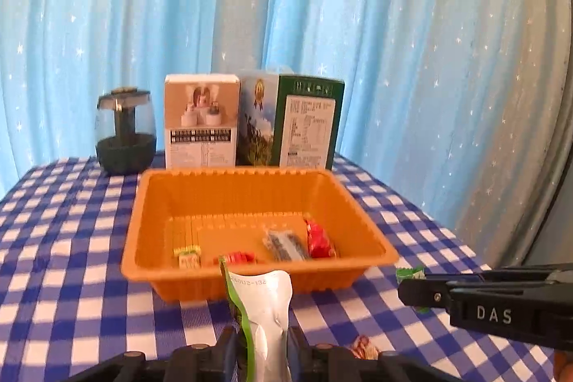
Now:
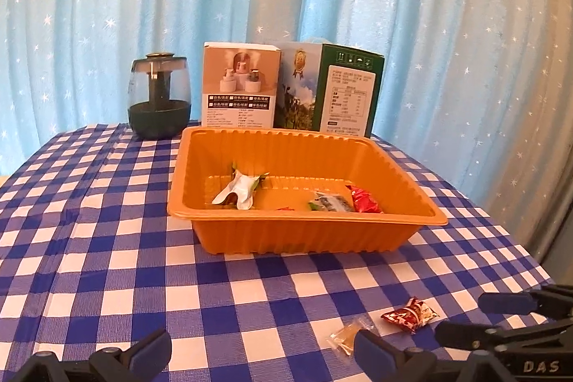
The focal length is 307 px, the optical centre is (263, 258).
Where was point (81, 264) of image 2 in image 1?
[52, 312]
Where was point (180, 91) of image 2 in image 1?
[144, 125]
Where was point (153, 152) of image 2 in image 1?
[119, 190]
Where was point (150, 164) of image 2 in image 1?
[116, 205]
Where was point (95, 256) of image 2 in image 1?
[64, 304]
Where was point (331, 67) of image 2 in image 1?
[289, 97]
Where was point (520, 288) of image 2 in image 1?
hidden
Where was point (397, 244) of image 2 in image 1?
[350, 280]
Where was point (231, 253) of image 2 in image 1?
[186, 300]
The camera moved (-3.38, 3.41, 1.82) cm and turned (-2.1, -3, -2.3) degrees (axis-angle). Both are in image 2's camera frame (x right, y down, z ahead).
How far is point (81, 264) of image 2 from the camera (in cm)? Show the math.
Match in image 1: (52, 312)
Lens distortion: too large to triangulate
Depth by eye ≈ 26.3 cm
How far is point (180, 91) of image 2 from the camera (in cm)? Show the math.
Match in image 1: (144, 125)
Lens distortion: too large to triangulate
Depth by eye ≈ 51.4 cm
